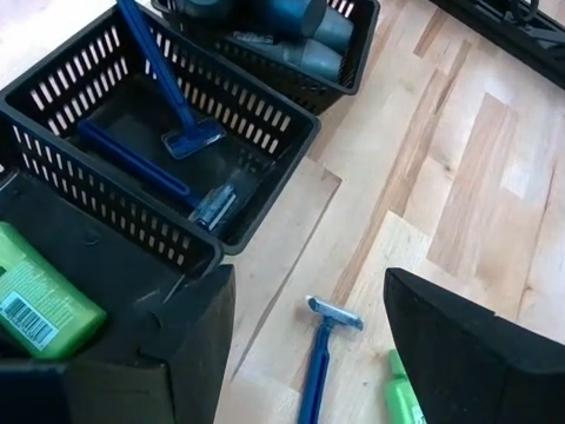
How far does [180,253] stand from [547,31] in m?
0.48

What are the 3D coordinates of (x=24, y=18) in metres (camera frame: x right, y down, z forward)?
(-0.203, -0.152, 0.294)

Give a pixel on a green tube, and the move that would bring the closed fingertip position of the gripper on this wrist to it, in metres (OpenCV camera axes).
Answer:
[14, 283], offset (-0.147, 0.017, 0.084)

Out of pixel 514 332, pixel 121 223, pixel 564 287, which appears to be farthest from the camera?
pixel 564 287

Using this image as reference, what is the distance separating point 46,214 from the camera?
9.26 inches

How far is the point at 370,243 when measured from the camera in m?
0.30

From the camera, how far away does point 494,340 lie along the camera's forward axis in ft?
0.21

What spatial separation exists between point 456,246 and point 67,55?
1.041 feet

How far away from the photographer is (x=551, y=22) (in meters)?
0.46

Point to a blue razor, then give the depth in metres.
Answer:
(317, 352), 0.250 metres

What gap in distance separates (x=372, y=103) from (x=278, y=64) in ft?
0.42

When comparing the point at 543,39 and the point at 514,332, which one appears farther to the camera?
the point at 543,39

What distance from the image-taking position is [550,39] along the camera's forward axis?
1.396 ft

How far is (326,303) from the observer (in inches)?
10.11

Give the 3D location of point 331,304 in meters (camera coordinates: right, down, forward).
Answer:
(0.033, 0.063, 0.259)

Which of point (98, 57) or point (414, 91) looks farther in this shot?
point (414, 91)

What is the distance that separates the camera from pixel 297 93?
0.29m

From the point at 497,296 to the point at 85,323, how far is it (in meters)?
0.30

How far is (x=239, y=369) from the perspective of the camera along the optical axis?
237mm
